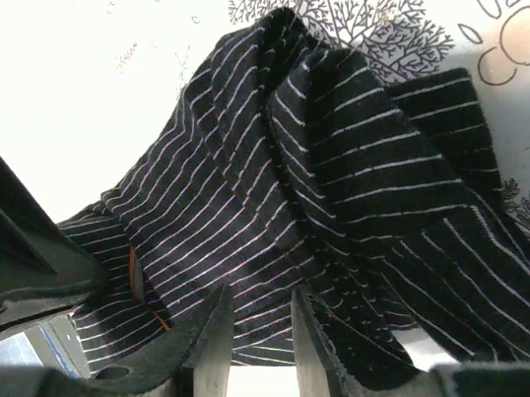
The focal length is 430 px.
Operator: How should I move, left or right, to get my gripper in line with the pinstriped fabric at (x=313, y=179)?
Robot: right
Operator: Quick check: fingertips to the pinstriped fabric at (x=313, y=179), along the approach axis, how far? Use cm.
Robot: 0.6
